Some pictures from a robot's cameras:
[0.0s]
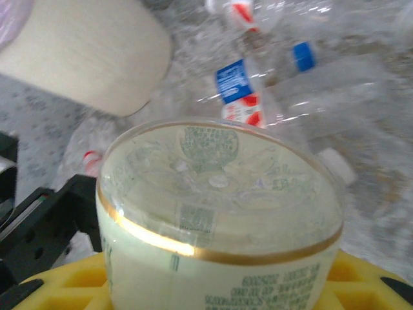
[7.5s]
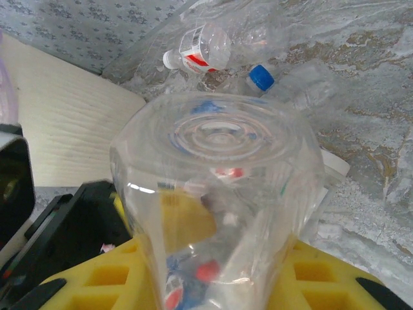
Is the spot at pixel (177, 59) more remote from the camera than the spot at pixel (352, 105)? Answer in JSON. {"value": true}
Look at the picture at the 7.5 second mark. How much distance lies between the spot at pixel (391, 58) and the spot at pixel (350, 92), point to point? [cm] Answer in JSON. {"value_cm": 4.6}
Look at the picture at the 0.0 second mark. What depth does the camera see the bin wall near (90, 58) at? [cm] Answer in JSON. {"value_cm": 39.1}
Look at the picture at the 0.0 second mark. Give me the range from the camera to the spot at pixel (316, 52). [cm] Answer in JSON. {"value_cm": 31.2}
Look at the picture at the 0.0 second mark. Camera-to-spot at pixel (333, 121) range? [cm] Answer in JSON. {"value_cm": 27.7}
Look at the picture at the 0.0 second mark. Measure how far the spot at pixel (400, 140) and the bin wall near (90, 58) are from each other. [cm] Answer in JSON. {"value_cm": 42.0}
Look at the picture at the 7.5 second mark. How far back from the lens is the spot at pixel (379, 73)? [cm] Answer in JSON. {"value_cm": 25.1}
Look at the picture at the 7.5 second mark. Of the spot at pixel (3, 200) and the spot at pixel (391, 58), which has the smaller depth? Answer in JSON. {"value": "spot at pixel (3, 200)"}
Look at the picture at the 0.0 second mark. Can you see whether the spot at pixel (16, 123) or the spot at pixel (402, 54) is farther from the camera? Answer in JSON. {"value": "spot at pixel (16, 123)"}
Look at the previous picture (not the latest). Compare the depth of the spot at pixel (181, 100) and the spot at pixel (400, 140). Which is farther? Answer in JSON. {"value": "spot at pixel (181, 100)"}
